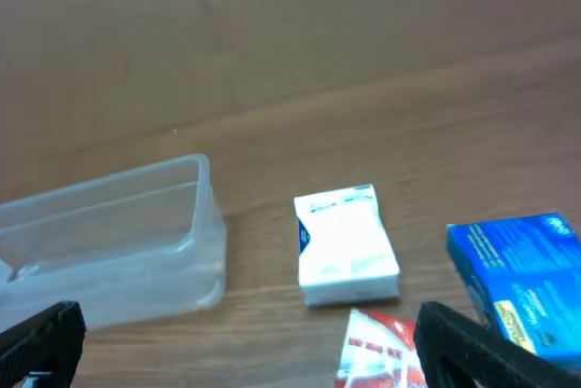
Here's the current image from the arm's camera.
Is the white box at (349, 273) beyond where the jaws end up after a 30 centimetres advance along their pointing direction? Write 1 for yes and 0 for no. 0
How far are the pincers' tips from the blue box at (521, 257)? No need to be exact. approximately 26 centimetres
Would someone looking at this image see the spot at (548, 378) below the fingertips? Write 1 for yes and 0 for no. 1
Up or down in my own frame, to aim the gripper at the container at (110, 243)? down
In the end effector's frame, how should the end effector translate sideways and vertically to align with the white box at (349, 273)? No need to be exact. 8 centimetres to the right / 10 centimetres down
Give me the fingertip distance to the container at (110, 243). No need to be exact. approximately 40 centimetres
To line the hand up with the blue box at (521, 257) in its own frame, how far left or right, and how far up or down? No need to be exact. 20 centimetres to the right / 8 centimetres down
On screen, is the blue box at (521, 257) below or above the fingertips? above
